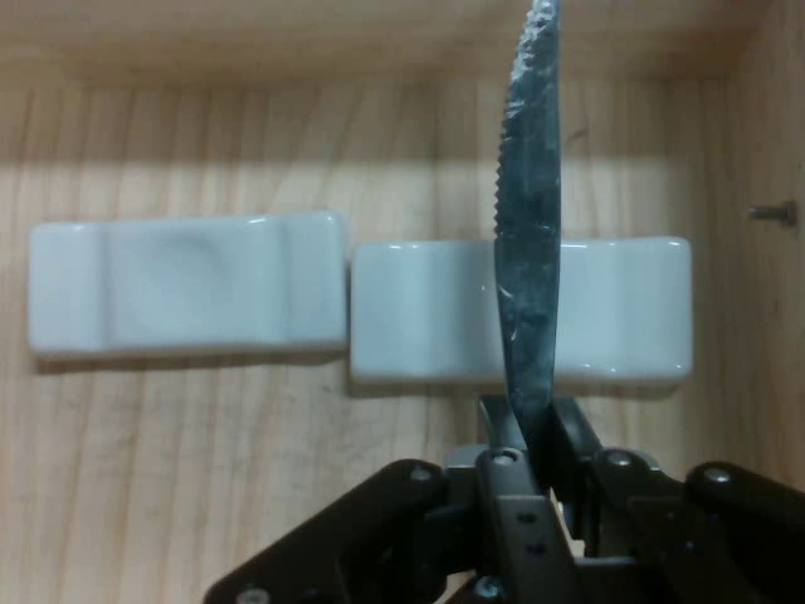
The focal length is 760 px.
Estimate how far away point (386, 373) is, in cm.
24.0
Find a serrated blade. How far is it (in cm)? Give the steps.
Position in the image: (530, 191)
Endpoints: (497, 236), (559, 238)
Size in pixels = √((559 - 497)² + (238 - 236)²) = 62 px
True size ≈ 1.4 cm
Distance = focal length · true size / size in pixels = 760 · 1.4 / 62 = 17.2 cm
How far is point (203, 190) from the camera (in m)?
0.278
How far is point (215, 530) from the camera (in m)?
0.248
